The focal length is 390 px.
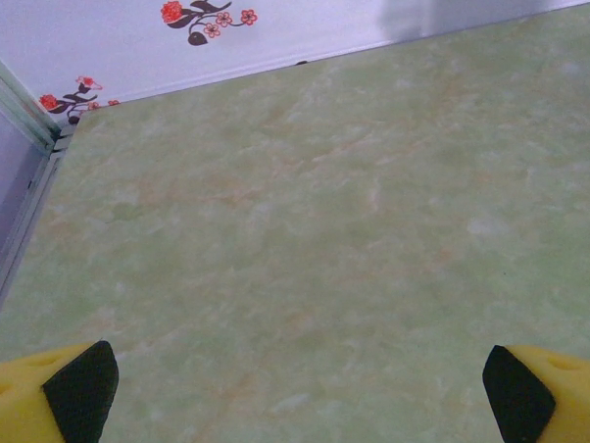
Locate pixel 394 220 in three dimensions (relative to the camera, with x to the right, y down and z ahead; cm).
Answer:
(9.4, -0.1, 36.3)

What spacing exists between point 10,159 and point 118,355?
377mm

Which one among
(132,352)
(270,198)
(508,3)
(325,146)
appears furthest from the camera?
(508,3)

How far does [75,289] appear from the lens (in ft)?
1.28

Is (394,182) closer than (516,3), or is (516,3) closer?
(394,182)

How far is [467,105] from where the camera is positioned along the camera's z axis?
42.8cm

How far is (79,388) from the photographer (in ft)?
0.26

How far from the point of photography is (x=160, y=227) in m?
0.42

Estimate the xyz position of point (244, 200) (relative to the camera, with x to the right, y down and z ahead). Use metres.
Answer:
(-0.054, -0.023, 0.414)

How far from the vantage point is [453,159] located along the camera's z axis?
39.0cm

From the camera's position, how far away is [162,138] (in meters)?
0.50

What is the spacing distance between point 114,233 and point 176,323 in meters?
0.14

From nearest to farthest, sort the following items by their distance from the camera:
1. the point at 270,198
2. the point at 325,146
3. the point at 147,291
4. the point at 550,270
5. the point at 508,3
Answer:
the point at 550,270, the point at 147,291, the point at 270,198, the point at 325,146, the point at 508,3

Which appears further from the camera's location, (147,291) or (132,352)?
(147,291)

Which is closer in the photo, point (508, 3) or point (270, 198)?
point (270, 198)

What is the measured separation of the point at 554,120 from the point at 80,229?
1.729 ft

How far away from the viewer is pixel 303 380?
297 mm

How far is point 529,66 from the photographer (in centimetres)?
44.4

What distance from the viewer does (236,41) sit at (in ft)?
1.67

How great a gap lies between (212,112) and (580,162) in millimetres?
421

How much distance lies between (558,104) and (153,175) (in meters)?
0.46

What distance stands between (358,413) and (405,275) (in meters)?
0.12

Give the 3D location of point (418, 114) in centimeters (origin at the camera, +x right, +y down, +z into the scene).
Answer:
(14.1, -12.2, 43.6)
